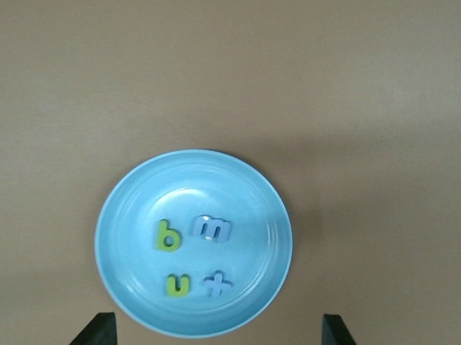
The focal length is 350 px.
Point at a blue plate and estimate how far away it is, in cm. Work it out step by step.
Position in the image: (193, 243)
Edge pixels: (95, 243), (291, 243)
Size in the image = 291 - 95 = 196 px
Physical size ~ 19.9 cm
Depth = focal length * physical size / size in the image = 350 * 19.9 / 196 = 35.5 cm
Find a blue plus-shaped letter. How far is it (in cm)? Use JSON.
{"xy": [215, 283], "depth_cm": 38.0}
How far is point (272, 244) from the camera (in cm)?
37.8
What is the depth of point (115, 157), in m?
0.36
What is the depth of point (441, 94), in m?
0.38
